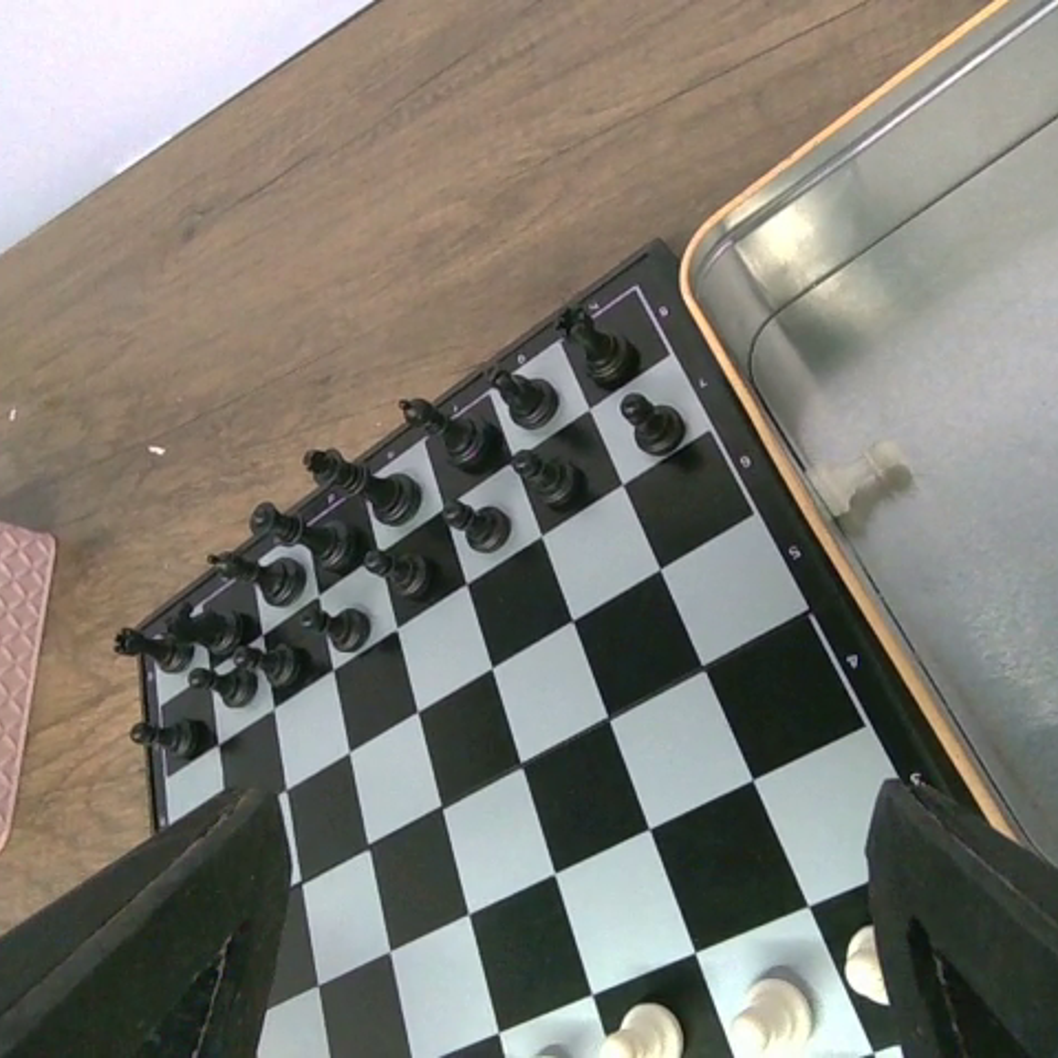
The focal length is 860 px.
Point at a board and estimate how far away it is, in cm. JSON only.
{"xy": [578, 792], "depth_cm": 24.3}
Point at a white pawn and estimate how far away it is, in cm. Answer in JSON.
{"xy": [774, 1026], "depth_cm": 18.8}
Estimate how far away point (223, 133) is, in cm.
52.1
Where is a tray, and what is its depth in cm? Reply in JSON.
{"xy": [1003, 274], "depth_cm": 23.6}
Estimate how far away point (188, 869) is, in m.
0.074
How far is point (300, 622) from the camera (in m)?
0.324
